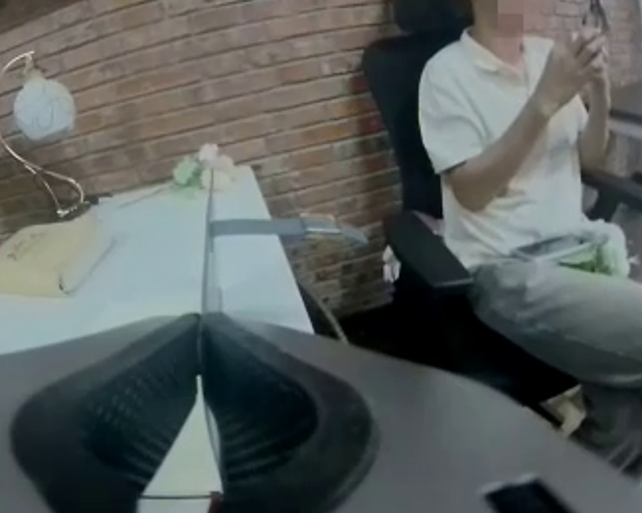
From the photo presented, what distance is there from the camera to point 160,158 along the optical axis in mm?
668

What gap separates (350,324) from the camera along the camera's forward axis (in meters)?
1.206

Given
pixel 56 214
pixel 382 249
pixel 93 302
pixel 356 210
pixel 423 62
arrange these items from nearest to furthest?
pixel 93 302 → pixel 56 214 → pixel 423 62 → pixel 356 210 → pixel 382 249

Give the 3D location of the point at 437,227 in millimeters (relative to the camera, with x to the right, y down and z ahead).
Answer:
(294, -62, 786)

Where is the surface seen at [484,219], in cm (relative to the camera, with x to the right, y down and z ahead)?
(35.7, -6.2, 66.4)

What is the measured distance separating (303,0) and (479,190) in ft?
2.007

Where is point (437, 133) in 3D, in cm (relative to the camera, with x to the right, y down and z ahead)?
(27.0, -25.4, 64.5)

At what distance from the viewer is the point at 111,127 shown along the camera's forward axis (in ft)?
1.884

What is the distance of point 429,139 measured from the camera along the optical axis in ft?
2.156

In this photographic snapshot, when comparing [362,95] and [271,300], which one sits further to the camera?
[362,95]

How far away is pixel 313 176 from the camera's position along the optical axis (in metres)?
0.851

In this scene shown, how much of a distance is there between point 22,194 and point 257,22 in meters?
0.848

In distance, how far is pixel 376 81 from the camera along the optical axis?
702 mm

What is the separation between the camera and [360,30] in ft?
2.239

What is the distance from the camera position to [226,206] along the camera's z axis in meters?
0.549

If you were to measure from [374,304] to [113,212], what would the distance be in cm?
97.5

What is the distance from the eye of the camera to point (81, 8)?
385mm

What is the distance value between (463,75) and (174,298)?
70.5cm

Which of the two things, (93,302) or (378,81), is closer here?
(93,302)

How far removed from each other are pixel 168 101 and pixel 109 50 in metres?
0.209

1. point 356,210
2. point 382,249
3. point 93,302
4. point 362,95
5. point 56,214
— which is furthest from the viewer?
point 382,249

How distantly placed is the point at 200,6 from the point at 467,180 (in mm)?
734
